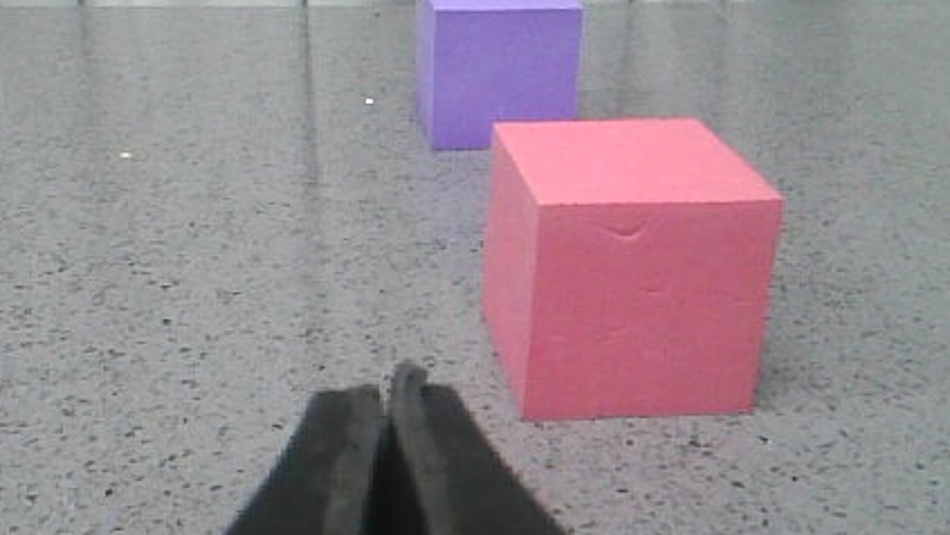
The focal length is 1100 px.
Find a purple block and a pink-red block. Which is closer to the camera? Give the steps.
Purple block: pixel (497, 41), depth: about 44.8 cm
Pink-red block: pixel (632, 232), depth: about 26.2 cm
Comparison: 26.2 < 44.8
Closer: pink-red block
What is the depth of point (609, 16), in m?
0.695
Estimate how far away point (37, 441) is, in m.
0.272
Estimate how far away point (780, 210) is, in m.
0.262
